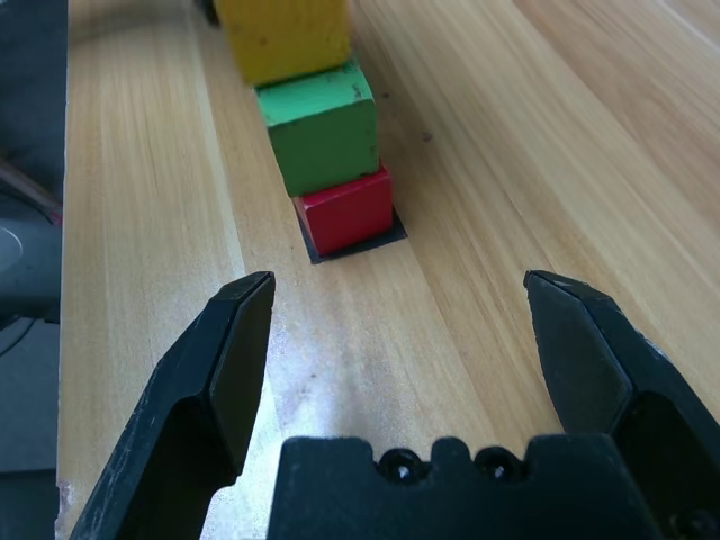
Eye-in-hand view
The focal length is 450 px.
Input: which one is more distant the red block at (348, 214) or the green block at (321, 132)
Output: the red block
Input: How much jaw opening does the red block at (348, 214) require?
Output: around 0.040 m
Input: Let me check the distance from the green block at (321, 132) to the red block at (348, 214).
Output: around 0.044 m
